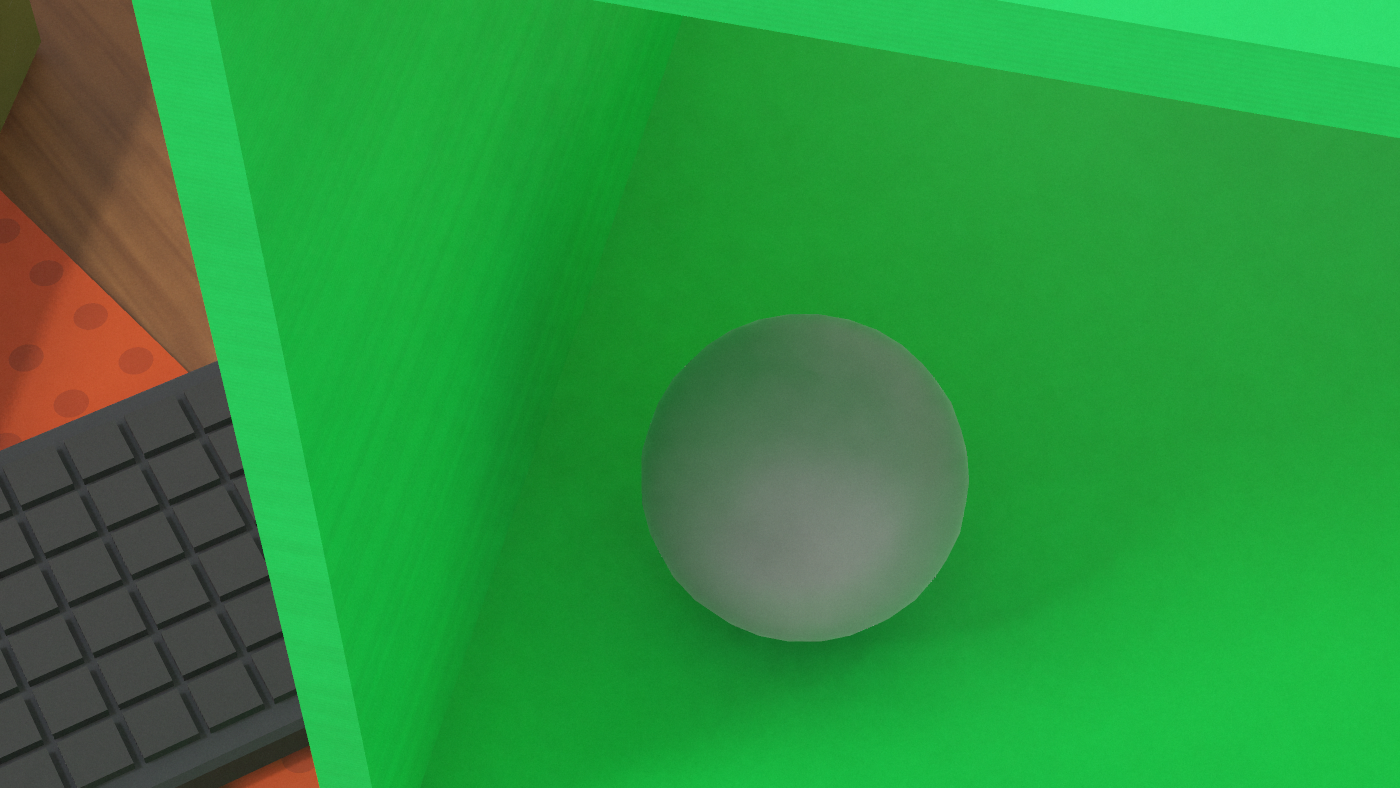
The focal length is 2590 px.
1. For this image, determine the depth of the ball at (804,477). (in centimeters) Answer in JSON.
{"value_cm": 31.8}
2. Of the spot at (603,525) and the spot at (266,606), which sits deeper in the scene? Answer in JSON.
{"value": "spot at (266,606)"}
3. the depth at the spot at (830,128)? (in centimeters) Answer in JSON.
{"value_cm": 40.5}
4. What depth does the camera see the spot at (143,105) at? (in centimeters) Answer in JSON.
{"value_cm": 87.3}
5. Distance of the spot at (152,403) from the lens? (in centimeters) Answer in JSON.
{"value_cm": 77.3}
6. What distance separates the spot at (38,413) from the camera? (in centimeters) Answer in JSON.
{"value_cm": 79.2}
